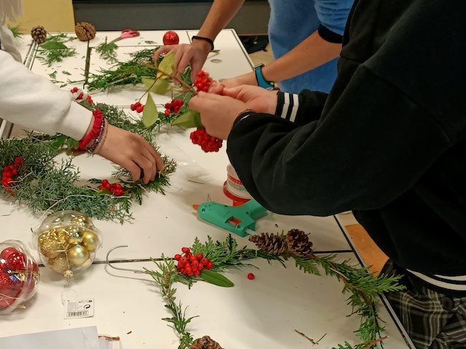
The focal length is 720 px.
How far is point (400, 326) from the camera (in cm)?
108.3
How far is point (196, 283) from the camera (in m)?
1.136
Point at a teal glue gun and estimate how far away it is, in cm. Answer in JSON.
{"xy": [233, 216], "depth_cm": 123.6}
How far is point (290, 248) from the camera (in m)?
1.174
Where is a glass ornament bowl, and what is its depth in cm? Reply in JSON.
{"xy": [3, 275], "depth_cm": 103.9}
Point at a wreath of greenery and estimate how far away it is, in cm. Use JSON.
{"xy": [309, 264], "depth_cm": 115.9}
